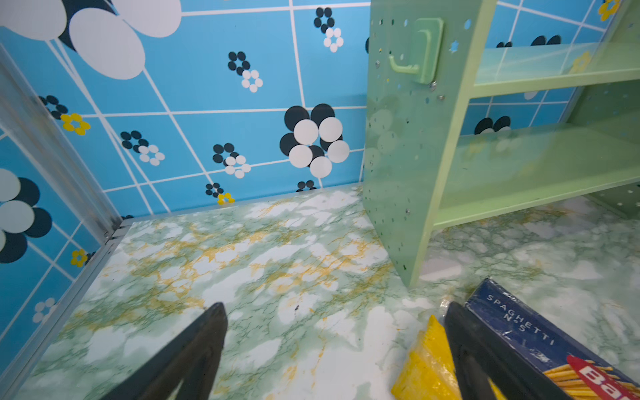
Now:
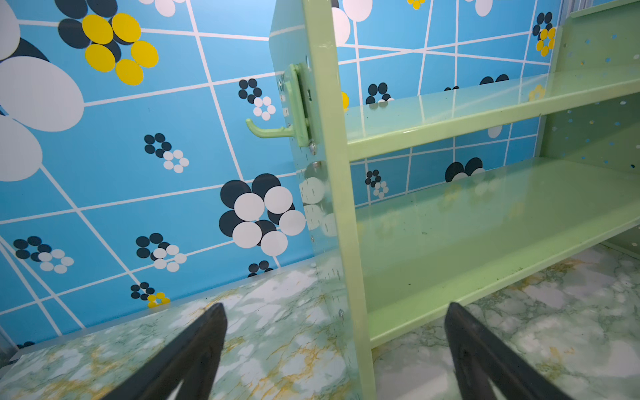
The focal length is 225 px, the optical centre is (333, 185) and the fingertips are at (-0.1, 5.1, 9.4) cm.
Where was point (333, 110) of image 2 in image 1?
[476, 59]
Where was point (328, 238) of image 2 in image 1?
[415, 156]
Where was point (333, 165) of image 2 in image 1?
[459, 100]
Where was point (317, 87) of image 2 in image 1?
[471, 40]
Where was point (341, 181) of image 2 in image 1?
[460, 112]
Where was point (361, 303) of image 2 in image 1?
[438, 198]
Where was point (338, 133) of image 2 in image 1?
[471, 77]
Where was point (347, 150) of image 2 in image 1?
[471, 90]
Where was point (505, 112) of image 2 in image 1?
[575, 78]
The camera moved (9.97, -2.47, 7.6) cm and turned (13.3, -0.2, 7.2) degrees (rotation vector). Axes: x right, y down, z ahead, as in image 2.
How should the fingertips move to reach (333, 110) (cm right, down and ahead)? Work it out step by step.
Match in image 1: (476, 59)
Lens distortion: small
With the camera's turn undone = (476, 59) rotated by (-13.3, 0.2, -7.2) degrees = (451, 106)
Disparity in x = 451 − 333 = 118 px
Pixels from centre = 451 − 333 = 118 px
Depth = (focal length × move right − pixels from centre × move ahead) ÷ disparity = (225 × 9.97 − 118 × 7.6) ÷ 118 = (2243.25 − 896.8) ÷ 118 = 1346.45 ÷ 118 = 11.4 cm
Right of the camera ≈ 0.0 cm
Down from the camera ≈ -3.5 cm
Offset = (right, down, depth) − fingertips = (0.0, -3.5, 11.4) − (-0.1, 5.1, 9.4) = (0.1, -8.6, 2.0) cm
Between the fingers? no
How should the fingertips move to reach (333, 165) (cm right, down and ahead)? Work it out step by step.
Match in image 1: (459, 100)
Lens distortion: small
With the camera's turn undone = (459, 100) rotated by (-13.3, 0.2, -7.2) degrees = (444, 142)
Disparity in x = 444 − 333 = 111 px
Pixels from centre = 444 − 333 = 111 px
Depth = (focal length × move right − pixels from centre × move ahead) ÷ disparity = (225 × 9.97 − 111 × 7.6) ÷ 111 = (2243.25 − 843.6) ÷ 111 = 1399.65 ÷ 111 = 12.6 cm
Right of the camera = (x − centre x) × depth ÷ focal length = (333 − 333) × 12.6 ÷ 225 = 0.0 cm
Down from the camera = (y − centre y) × depth ÷ focal length = (165 − 185) × 12.6 ÷ 225 = -1.1 cm
Offset = (right, down, depth) − fingertips = (0.0, -1.1, 12.6) − (-0.1, 5.1, 9.4) = (0.1, -6.2, 3.2) cm
Between the fingers? no
